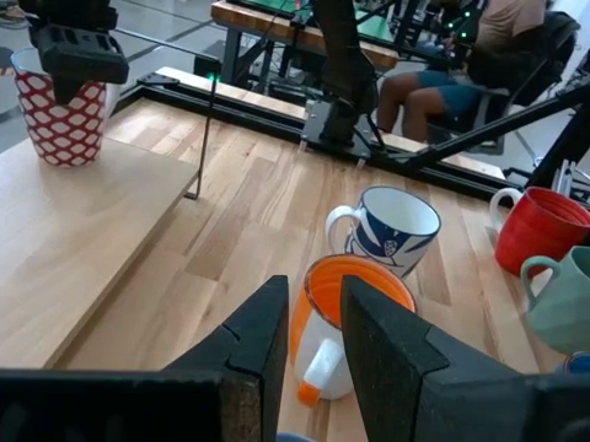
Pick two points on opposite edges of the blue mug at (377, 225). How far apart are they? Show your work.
Real size: about 9.9 cm
Opposite edges: (333, 209), (430, 244)
Size in pixels = sqrt((430 - 333)^2 + (244 - 209)^2) = 103 px
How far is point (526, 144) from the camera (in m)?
3.595
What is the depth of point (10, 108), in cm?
214.8
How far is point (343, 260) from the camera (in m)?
0.329
